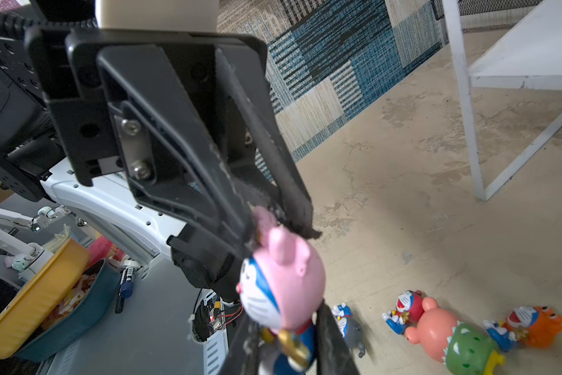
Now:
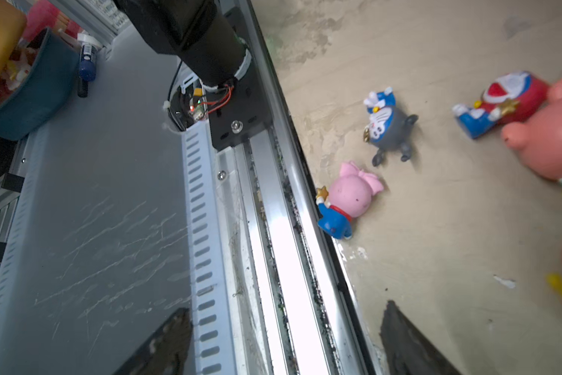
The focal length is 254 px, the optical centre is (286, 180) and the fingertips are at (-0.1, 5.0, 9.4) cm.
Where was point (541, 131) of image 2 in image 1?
[422, 332]
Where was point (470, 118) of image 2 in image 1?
[392, 322]
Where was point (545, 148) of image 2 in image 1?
[427, 343]
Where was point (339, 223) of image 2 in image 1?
out of view
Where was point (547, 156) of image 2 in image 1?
[429, 348]
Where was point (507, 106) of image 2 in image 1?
[404, 315]
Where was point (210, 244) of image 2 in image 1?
out of view
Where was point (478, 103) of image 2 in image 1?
[393, 311]
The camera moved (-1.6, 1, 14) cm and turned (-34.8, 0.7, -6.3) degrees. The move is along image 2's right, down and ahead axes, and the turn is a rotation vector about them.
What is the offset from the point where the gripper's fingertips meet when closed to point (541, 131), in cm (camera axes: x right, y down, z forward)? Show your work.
Match in image 1: (422, 332)
Lens distortion: small
With the camera's turn undone = (422, 332) rotated by (34.8, -0.7, 6.3) degrees = (391, 174)
Disparity in x = 391 − 541 = -150 px
Pixels from centre = 391 − 286 = 105 px
Depth = (focal length × move right − pixels from centre × move ahead) ÷ disparity = (254 × (-1.6) − 105 × 14) ÷ (-150) = (-406.4 − 1470) ÷ (-150) = -1876.4 ÷ (-150) = 12.5 cm
Right of the camera = (x − centre x) × depth ÷ focal length = (541 − 286) × 12.5 ÷ 254 = 12.5 cm
Down from the camera = (y − centre y) × depth ÷ focal length = (131 − 180) × 12.5 ÷ 254 = -2.4 cm
Offset = (right, down, depth) − fingertips = (12.5, -2.4, 12.5) − (-0.1, 5.0, 9.4) = (12.6, -7.4, 3.1) cm
Between the fingers? no
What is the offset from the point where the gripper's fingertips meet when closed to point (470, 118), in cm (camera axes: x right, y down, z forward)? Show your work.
Match in image 1: (392, 322)
Lens distortion: small
With the camera's turn undone = (392, 322) rotated by (34.8, -0.7, 6.3) degrees = (369, 164)
Disparity in x = 369 − 470 = -101 px
Pixels from centre = 369 − 286 = 83 px
Depth = (focal length × move right − pixels from centre × move ahead) ÷ disparity = (254 × (-1.6) − 83 × 14) ÷ (-101) = (-406.4 − 1162) ÷ (-101) = -1568.4 ÷ (-101) = 15.5 cm
Right of the camera ≈ 11.2 cm
Down from the camera ≈ -3.5 cm
Offset = (right, down, depth) − fingertips = (11.2, -3.5, 15.5) − (-0.1, 5.0, 9.4) = (11.3, -8.5, 6.1) cm
Between the fingers? no
